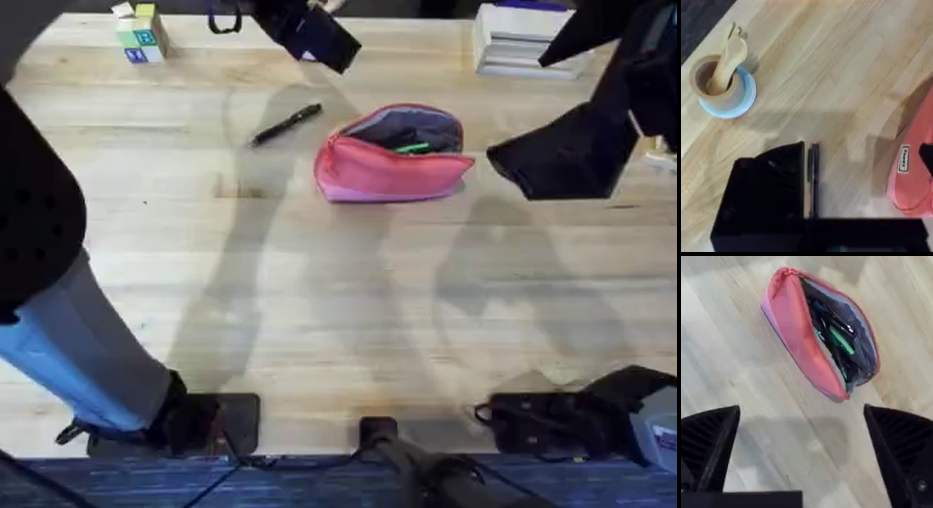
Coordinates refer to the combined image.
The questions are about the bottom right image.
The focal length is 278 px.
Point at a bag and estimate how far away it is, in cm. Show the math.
Position in the image: (802, 324)
Edge pixels: (789, 351), (855, 302)
Span in pixels = √((855 - 789)² + (351 - 302)²) = 82 px
Physical span ≈ 12.7 cm
Distance = focal length · physical span / span in pixels = 278 · 12.7 / 82 = 43.1 cm
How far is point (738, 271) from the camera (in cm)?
47.6
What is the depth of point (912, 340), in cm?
51.9
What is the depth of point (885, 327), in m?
0.512
